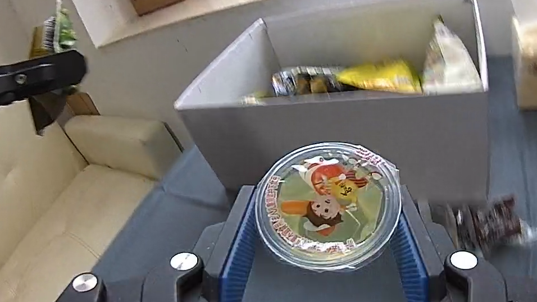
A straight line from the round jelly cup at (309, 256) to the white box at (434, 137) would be 17.1 centimetres long.
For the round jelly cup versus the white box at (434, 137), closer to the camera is the round jelly cup.
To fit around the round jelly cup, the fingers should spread 4.7 centimetres.
